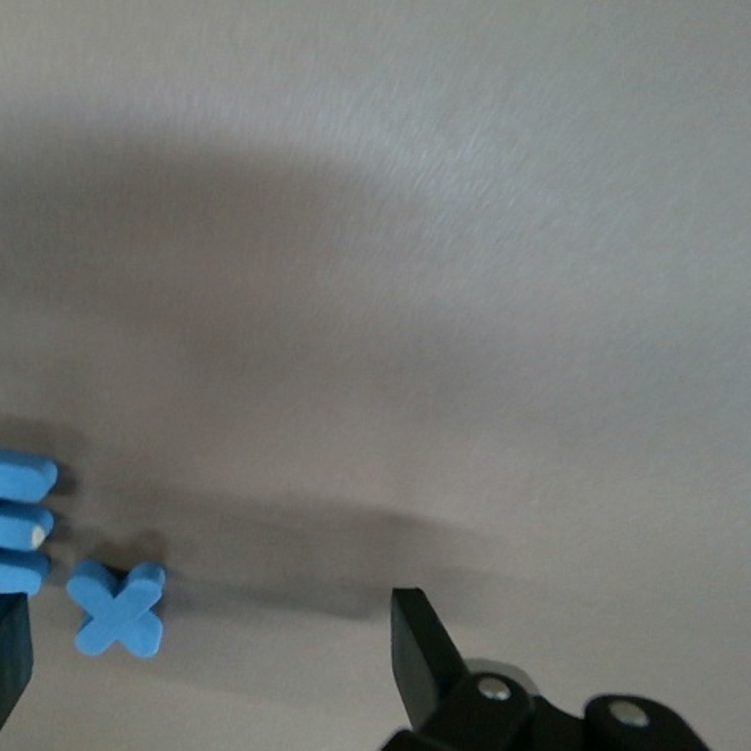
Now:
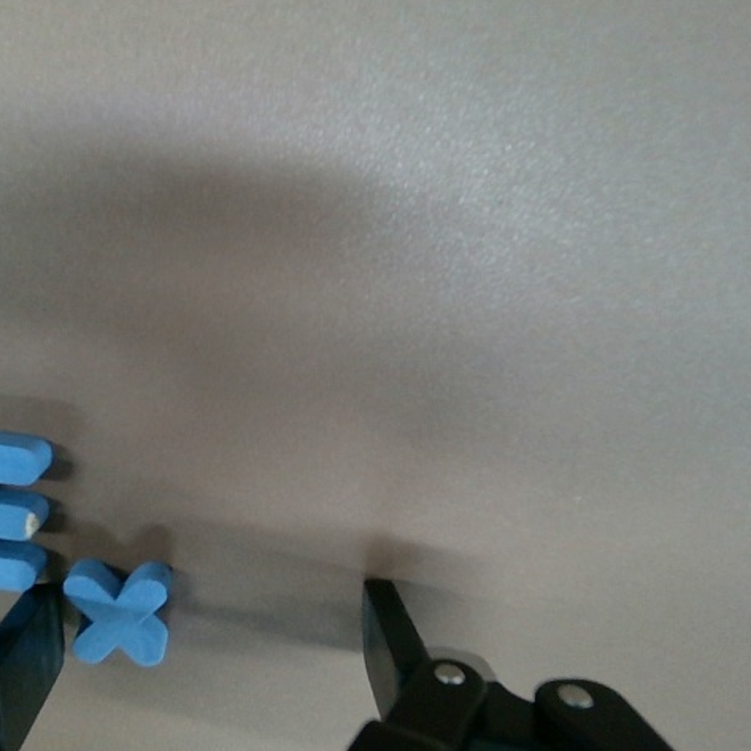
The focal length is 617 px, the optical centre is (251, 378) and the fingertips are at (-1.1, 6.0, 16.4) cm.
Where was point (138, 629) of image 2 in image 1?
[136, 624]
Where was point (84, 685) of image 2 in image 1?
[90, 670]
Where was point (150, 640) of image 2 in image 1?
[146, 634]
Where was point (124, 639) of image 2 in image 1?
[123, 632]
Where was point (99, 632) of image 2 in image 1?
[99, 627]
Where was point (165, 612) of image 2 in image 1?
[161, 607]
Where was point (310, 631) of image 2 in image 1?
[316, 604]
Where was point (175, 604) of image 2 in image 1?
[170, 599]
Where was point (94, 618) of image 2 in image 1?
[94, 614]
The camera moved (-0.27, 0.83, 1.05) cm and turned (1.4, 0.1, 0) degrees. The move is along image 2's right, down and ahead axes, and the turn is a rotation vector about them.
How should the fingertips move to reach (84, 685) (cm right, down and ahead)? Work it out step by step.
Same point in image 1: (90, 670)
Lens distortion: small
With the camera's turn undone = (90, 670) rotated by (-1.4, -0.1, 0) degrees = (87, 689)
Shift in y = 689 − 685 = 4 px, too small to triangulate
Estimated depth ≈ 15.7 cm
Right of the camera = (x − centre x) × depth / focal length = (84 − 251) × 15.7 / 617 = -4.2 cm
Down from the camera = (y − centre y) × depth / focal length = (685 − 378) × 15.7 / 617 = 7.8 cm
From the fingertips = (right, down, depth) − fingertips = (-4.2, 7.8, 15.7) − (-1.1, 6.0, 16.4) = (-3.1, 1.8, -0.7) cm
If I closed now, would that point be between the fingertips? maybe
